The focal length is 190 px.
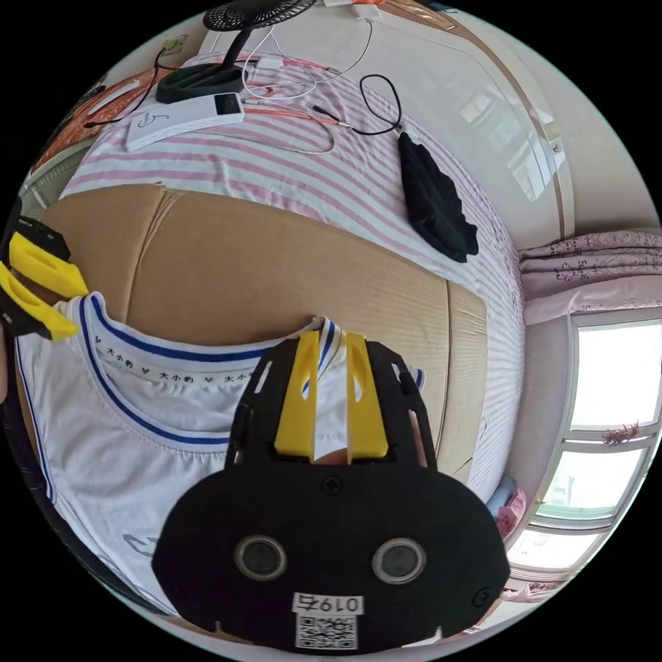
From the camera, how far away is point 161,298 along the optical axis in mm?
150

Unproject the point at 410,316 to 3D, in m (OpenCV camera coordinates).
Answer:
(0.147, -0.035, 0.338)

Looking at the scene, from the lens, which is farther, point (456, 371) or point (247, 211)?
point (456, 371)

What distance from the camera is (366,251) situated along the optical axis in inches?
11.40

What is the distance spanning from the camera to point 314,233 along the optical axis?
0.243 m

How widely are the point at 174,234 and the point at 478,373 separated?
2.516 ft

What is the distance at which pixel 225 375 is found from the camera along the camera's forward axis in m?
0.180

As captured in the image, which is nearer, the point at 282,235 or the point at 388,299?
the point at 282,235

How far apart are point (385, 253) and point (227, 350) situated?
11.30 inches

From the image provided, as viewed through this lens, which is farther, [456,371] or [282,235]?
[456,371]

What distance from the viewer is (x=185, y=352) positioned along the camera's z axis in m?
0.160

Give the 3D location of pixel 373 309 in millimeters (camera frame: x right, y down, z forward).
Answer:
(65, -40, 289)

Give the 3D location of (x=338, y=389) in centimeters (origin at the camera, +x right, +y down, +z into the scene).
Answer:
(1.1, 7.1, 24.6)

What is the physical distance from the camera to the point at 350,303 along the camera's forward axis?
0.266 m

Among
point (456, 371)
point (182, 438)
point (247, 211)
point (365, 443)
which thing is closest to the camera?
point (365, 443)

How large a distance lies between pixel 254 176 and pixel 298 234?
11.8 centimetres

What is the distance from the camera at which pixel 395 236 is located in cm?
34.1

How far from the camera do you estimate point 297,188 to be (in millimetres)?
241

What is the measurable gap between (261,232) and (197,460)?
27.5 centimetres

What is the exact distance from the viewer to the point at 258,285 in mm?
204

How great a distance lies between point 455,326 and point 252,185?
512 mm

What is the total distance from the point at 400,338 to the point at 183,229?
34.8 centimetres

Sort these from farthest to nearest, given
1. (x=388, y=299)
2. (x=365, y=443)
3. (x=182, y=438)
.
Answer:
(x=388, y=299) → (x=182, y=438) → (x=365, y=443)
